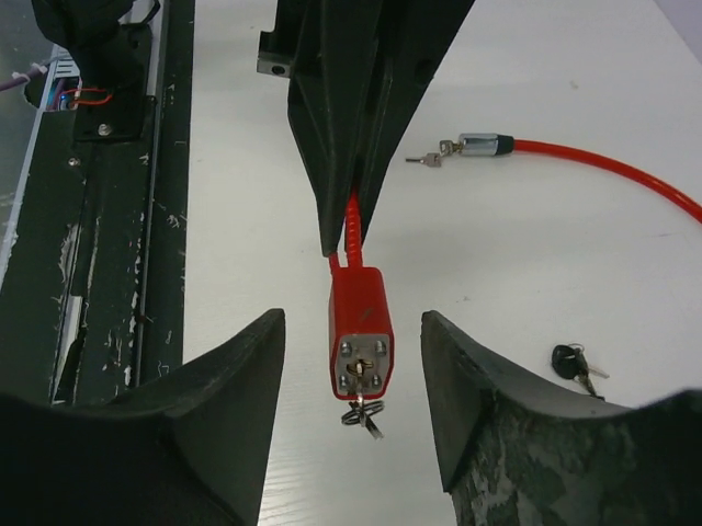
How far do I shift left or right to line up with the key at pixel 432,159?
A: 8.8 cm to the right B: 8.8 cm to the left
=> A
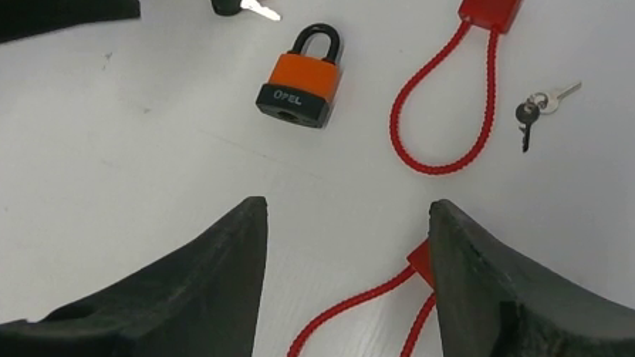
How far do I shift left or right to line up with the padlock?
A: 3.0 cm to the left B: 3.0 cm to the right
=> A
